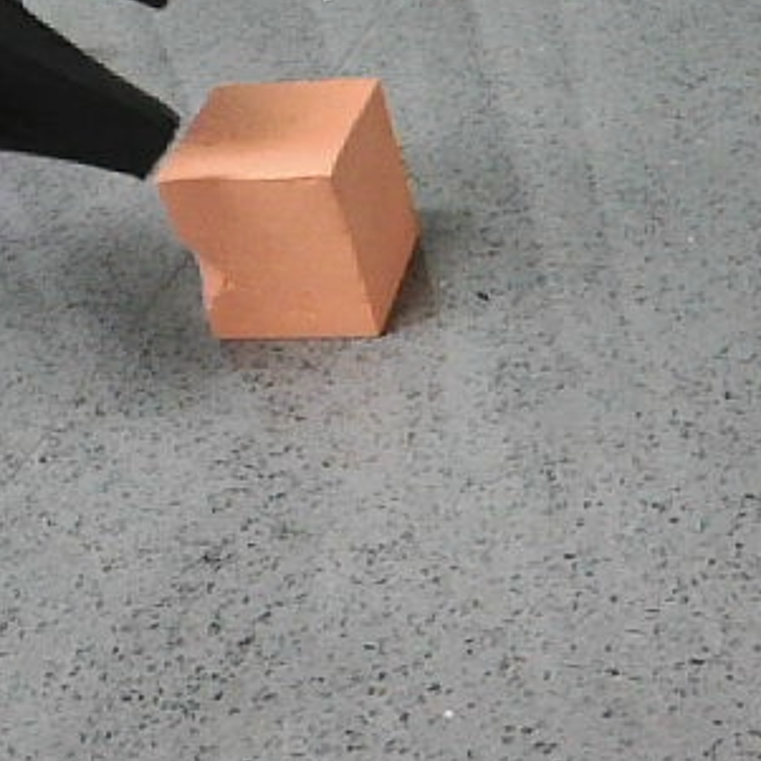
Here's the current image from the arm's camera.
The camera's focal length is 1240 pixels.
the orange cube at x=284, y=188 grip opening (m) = 0.09
